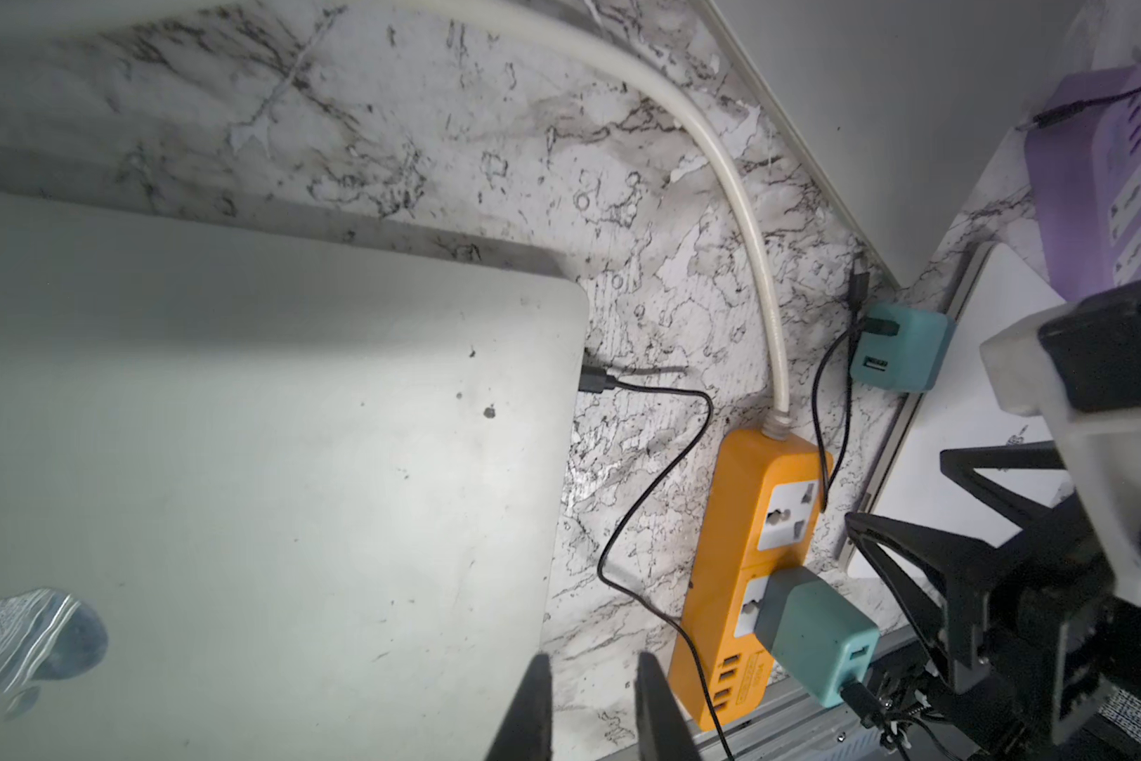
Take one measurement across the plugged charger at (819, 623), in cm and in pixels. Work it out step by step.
Actual size ≈ 4.4 cm
Opposite edges: (783, 668), (843, 596)
Size in pixels = √((843 − 783)² + (668 − 596)²) = 94 px
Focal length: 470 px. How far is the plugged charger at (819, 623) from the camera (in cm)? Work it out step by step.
Distance = focal length × actual size / size in pixels = 470 × 4.4 / 94 = 22.0 cm
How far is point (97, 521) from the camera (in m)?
0.124
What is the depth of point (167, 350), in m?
0.119
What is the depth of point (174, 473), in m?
0.128
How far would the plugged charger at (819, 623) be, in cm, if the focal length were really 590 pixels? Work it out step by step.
Distance = focal length × actual size / size in pixels = 590 × 4.4 / 94 = 27.6 cm
